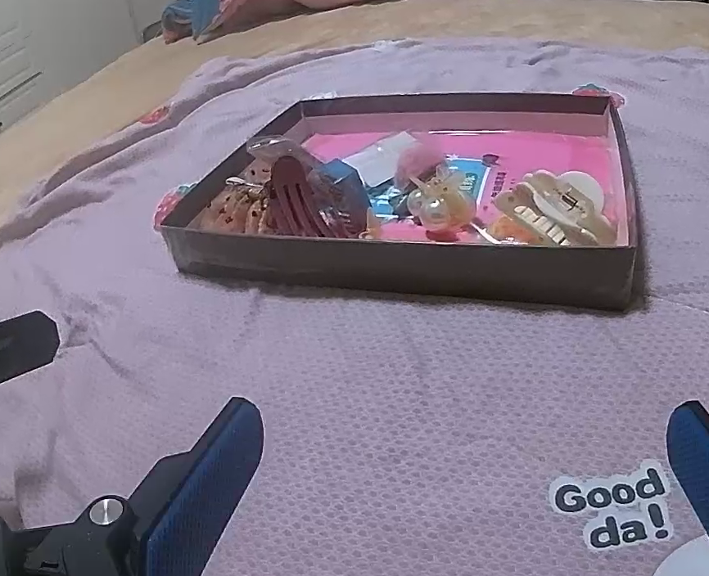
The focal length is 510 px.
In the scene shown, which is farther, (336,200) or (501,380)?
(336,200)

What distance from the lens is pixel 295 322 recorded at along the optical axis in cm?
28.4

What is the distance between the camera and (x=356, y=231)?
33.9 centimetres

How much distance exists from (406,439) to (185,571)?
149 mm

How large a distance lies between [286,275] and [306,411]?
0.100 m

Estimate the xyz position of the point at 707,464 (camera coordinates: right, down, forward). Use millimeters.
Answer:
(67, 36, 76)

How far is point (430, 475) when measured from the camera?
196 mm

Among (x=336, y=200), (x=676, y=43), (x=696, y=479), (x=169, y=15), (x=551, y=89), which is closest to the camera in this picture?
(x=696, y=479)

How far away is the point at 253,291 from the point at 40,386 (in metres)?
0.171

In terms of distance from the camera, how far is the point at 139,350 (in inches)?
11.67

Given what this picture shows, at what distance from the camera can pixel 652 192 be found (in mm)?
296

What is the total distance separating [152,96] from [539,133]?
776 millimetres

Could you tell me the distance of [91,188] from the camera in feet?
1.653

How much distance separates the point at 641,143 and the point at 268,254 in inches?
11.93

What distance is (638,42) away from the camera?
621mm

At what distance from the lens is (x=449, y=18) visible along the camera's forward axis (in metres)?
0.879

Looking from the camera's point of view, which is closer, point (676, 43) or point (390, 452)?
point (390, 452)

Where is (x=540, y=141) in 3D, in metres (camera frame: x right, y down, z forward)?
(0.156, -0.126, 0.394)

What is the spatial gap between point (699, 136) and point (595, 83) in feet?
0.543

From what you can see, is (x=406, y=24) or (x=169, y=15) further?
(x=169, y=15)

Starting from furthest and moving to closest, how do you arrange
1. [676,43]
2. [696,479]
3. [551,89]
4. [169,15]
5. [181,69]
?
1. [169,15]
2. [181,69]
3. [676,43]
4. [551,89]
5. [696,479]

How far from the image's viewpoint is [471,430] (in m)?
0.207

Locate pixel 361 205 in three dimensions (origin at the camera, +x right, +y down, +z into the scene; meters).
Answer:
(0.004, -0.054, 0.329)
